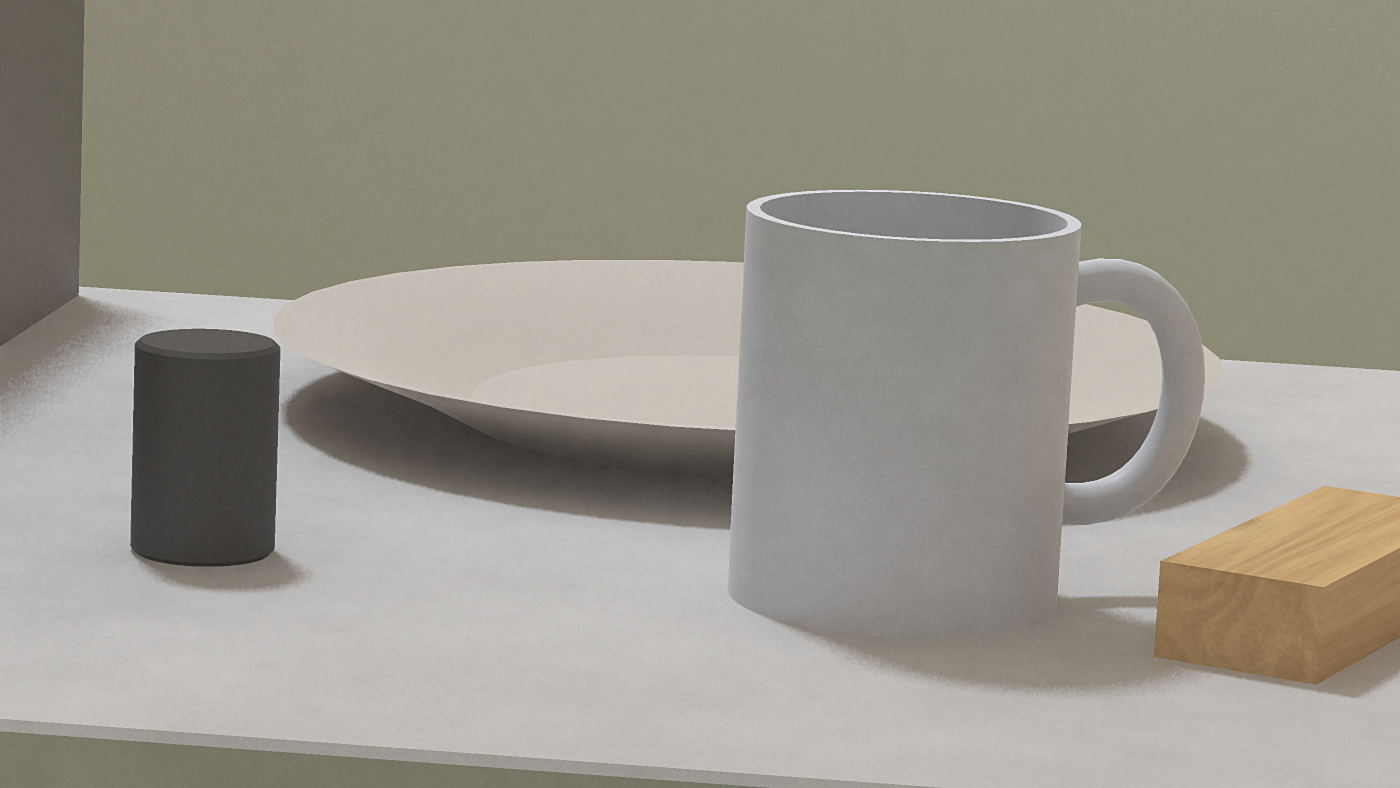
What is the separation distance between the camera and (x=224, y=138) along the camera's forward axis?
13.065ft

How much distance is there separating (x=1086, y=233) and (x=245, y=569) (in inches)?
110.09

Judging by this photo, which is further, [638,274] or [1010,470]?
[638,274]

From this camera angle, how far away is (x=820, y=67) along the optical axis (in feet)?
12.458

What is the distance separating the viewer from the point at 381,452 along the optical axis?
3.707 feet

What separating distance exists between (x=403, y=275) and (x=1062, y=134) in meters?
2.514

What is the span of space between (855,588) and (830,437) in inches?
1.35

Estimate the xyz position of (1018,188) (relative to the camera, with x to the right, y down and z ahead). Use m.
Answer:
(0.278, -0.179, 3.761)

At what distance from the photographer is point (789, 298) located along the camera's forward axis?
3.142ft

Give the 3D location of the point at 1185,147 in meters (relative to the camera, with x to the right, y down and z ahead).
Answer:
(0.418, -0.212, 3.710)

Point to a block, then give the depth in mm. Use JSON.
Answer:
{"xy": [1287, 589], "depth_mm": 935}

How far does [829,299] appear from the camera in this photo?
3.118 feet

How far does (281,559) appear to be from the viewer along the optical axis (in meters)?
1.006

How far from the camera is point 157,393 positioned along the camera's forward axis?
0.989m

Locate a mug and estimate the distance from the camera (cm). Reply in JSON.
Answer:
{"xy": [926, 410], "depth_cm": 95.0}

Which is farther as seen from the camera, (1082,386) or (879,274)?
(1082,386)

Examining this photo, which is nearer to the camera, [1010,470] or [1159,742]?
[1159,742]

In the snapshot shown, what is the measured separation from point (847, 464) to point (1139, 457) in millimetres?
88

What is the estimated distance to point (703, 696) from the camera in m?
0.902
